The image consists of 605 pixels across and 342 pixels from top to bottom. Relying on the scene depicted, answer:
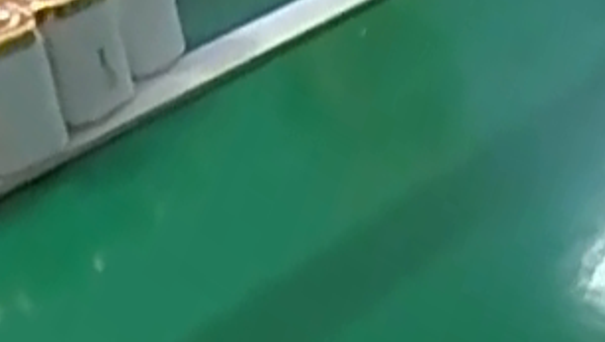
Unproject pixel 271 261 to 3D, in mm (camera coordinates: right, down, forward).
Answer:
(-19, 58, 803)

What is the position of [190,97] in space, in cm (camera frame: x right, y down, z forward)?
(-6.3, -4.1, 71.4)

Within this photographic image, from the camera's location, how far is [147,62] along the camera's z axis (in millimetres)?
735

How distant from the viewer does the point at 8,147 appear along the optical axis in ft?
2.17

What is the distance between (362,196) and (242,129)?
0.14 meters

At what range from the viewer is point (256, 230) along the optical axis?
2.592 feet

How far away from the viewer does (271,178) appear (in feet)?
2.58

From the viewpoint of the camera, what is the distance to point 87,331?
723mm

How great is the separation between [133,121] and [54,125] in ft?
0.15

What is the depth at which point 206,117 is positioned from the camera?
0.73m

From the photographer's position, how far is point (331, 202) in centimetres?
82.6

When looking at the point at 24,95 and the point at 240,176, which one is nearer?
the point at 24,95

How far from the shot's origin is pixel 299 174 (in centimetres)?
79.9

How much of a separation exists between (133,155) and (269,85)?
0.311 ft

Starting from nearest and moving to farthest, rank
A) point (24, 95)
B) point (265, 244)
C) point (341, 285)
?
point (341, 285), point (24, 95), point (265, 244)

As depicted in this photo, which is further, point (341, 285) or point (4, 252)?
point (4, 252)

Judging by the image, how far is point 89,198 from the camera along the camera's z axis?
27.53 inches

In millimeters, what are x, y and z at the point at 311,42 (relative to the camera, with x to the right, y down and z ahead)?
(6, -78, 764)

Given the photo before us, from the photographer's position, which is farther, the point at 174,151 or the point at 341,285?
the point at 174,151

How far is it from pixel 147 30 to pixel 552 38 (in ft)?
1.37

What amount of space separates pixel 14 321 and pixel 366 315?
0.792 ft

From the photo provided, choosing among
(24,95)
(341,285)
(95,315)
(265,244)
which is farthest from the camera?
(265,244)

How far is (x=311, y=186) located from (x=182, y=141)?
0.12 meters
